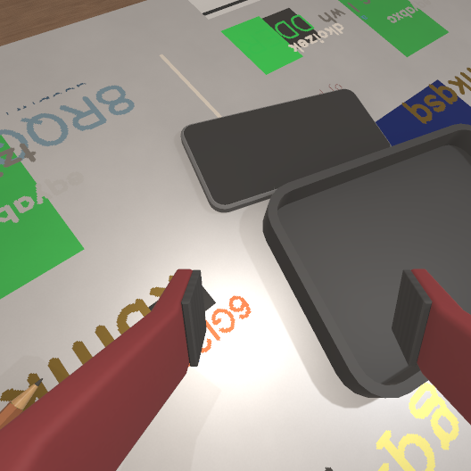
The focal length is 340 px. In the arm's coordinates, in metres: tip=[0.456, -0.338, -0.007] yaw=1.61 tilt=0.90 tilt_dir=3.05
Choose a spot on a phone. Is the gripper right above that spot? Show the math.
Phone: at (277, 145)
Spot straight below the gripper: (261, 338)
Error right in the image ≈ 0.008 m
Error up in the image ≈ 0.127 m
Image right, in the arm's axes = (cos(yaw), sin(yaw)) = (cos(1.61), sin(1.61)) = (-0.039, 0.999)
Image up, in the arm's axes = (-sin(yaw), cos(yaw)) = (-0.999, -0.039)
Move = error right × image right + error up × image up = 0.008 × (-0.039, 0.999) + 0.127 × (-0.999, -0.039) = (-0.127, 0.003) m
New position = tip + move = (0.456, -0.338) + (-0.127, 0.003) = (0.329, -0.335) m
Length of the move = √((-0.127)² + 0.003²) = 0.127 m
Lined up (within 0.02 m)? 0.127 ≥ 0.02, so no
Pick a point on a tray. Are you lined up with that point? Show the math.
Tray: at (411, 223)
Spot straight below the gripper: (261, 338)
Error right in the image ≈ 0.102 m
Error up in the image ≈ 0.077 m
Image right, in the arm's axes = (cos(yaw), sin(yaw)) = (cos(1.61), sin(1.61)) = (-0.039, 0.999)
Image up, in the arm's axes = (-sin(yaw), cos(yaw)) = (-0.999, -0.039)
Move = error right × image right + error up × image up = 0.102 × (-0.039, 0.999) + 0.077 × (-0.999, -0.039) = (-0.081, 0.099) m
New position = tip + move = (0.456, -0.338) + (-0.081, 0.099) = (0.375, -0.239) m
Length of the move = √((-0.081)² + 0.099²) = 0.128 m
Lined up (within 0.02 m)? 0.128 ≥ 0.02, so no
